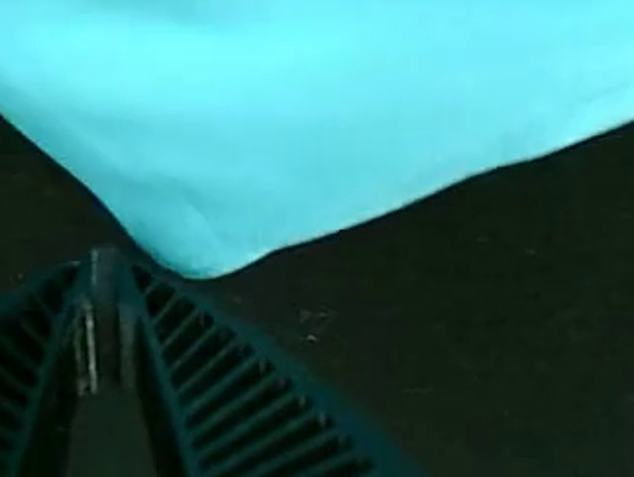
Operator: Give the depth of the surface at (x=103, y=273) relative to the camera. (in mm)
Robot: ~128 millimeters
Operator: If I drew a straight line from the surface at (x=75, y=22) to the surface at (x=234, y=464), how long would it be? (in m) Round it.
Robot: ~0.08 meters
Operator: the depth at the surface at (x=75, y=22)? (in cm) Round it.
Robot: ~14 centimeters
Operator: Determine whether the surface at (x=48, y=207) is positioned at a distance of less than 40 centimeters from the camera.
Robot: yes
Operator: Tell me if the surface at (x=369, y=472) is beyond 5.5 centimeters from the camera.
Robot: yes
